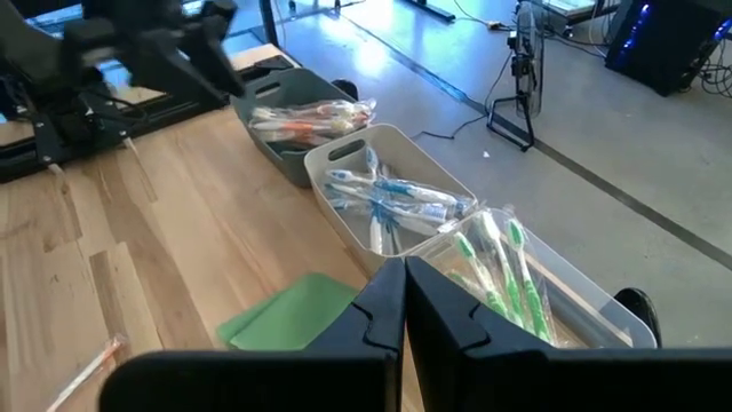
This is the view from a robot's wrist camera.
The spot at x=603, y=219: less than 0.8 meters from camera?
no
The spot at x=548, y=219: less than 0.67 meters from camera?
no
The spot at x=491, y=54: less than 5.3 meters from camera?
yes
The spot at x=662, y=113: less than 0.9 meters from camera?
no
The spot at x=137, y=28: less than 0.5 meters from camera?
yes
